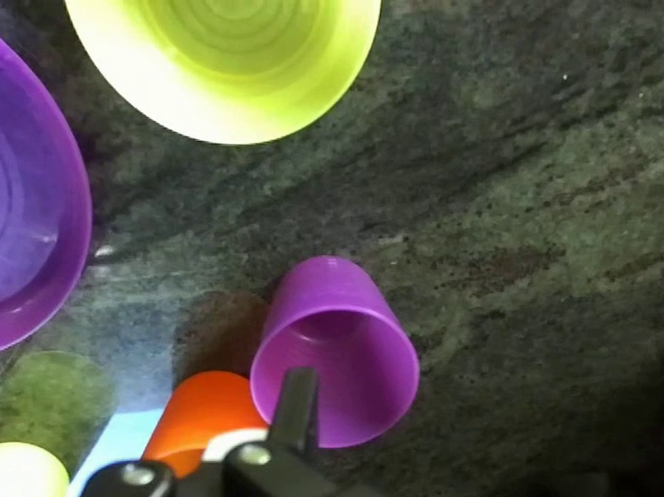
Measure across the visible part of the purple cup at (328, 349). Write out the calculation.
Actual span ≈ 7.6 cm
Endpoints: (267, 320), (416, 392)
Span in the image = √((416 - 267)² + (392 - 320)²) = 165 px
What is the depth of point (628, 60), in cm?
32.8
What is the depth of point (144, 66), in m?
0.279
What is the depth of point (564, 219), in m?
0.365
